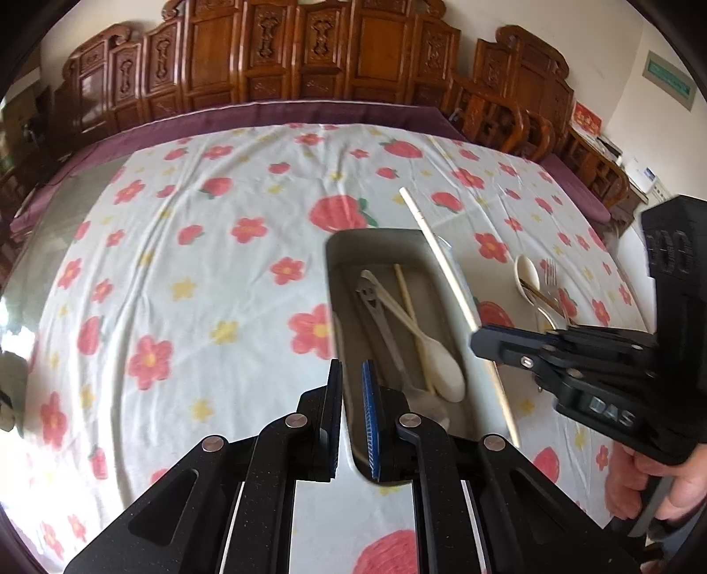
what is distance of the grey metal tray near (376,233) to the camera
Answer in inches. approximately 9.8 in
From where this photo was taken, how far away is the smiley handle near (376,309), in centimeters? approximately 25.2 cm
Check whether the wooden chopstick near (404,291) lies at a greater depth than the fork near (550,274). no
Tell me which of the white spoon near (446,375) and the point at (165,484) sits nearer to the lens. the point at (165,484)
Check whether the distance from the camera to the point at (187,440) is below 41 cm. yes
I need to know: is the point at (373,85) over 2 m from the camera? no
